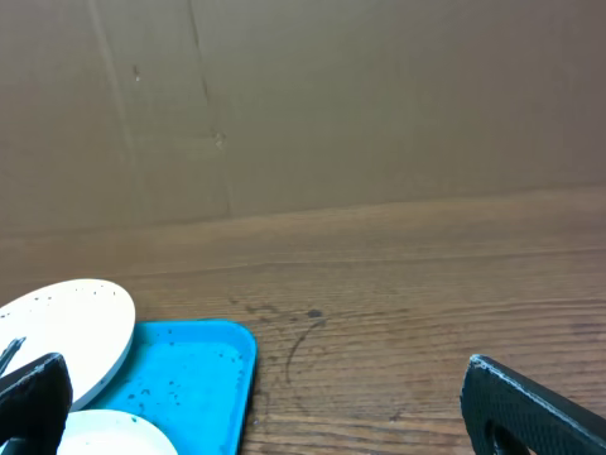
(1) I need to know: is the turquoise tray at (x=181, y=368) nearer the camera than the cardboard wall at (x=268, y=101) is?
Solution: Yes
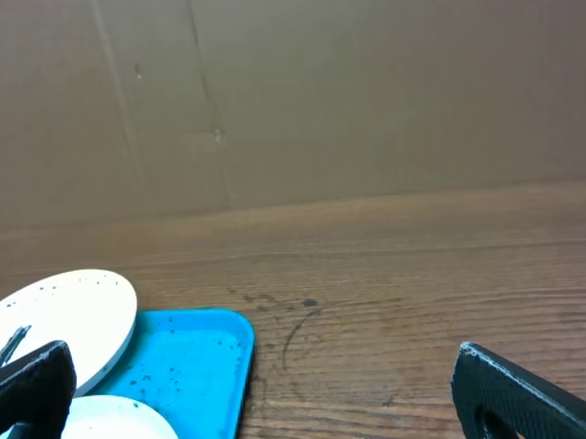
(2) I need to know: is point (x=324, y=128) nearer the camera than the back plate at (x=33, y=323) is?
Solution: No
